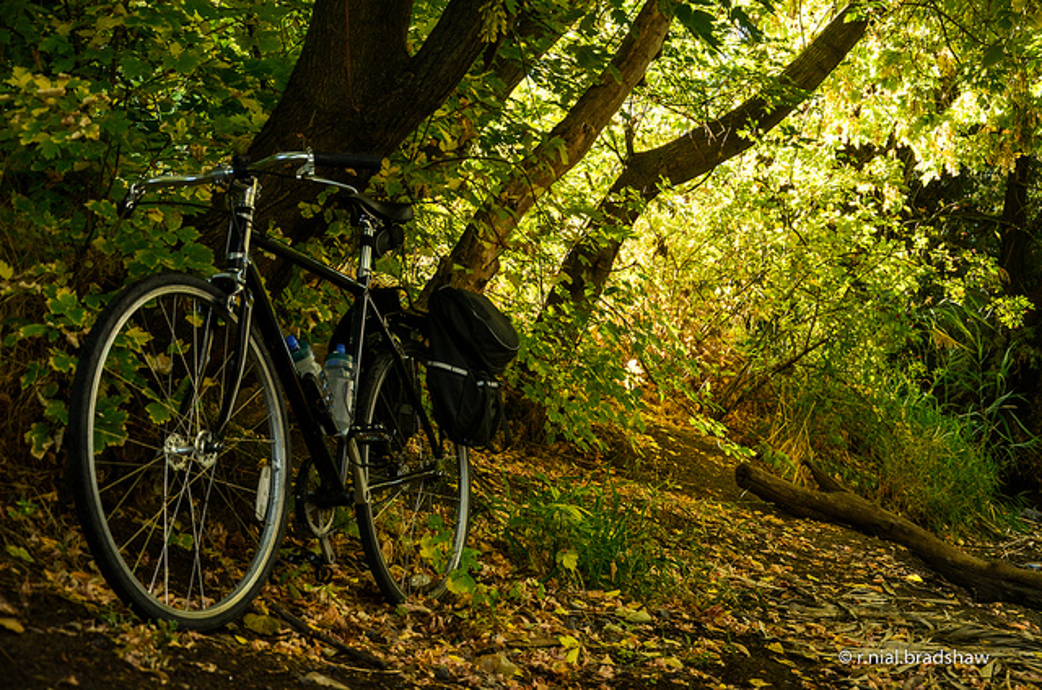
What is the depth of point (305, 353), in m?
3.16
